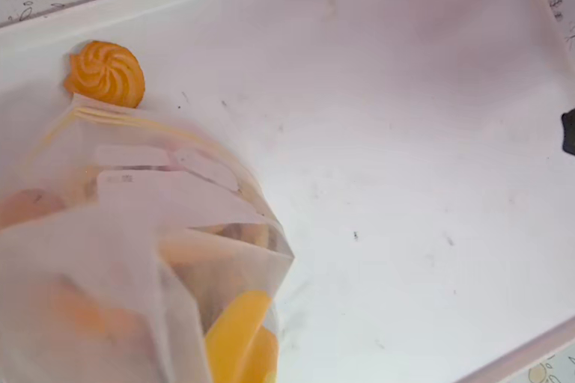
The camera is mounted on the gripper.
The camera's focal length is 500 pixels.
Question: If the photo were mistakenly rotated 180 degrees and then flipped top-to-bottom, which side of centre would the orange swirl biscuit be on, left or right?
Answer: right

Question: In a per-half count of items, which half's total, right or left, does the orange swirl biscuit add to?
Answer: left

